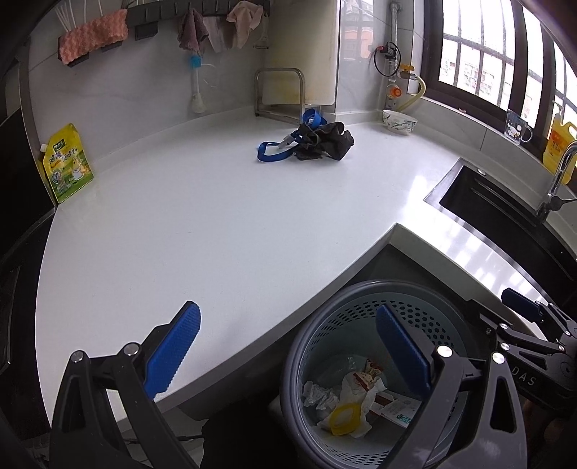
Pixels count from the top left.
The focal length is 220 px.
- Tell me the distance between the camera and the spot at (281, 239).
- 24 cm
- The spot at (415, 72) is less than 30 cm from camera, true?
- nope
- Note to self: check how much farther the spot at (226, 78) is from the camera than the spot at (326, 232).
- 26 cm
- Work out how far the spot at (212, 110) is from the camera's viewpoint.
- 55 cm
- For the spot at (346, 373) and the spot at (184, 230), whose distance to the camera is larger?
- the spot at (346, 373)
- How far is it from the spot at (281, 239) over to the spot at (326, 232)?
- 5 cm
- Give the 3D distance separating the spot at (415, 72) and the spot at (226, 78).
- 67 cm
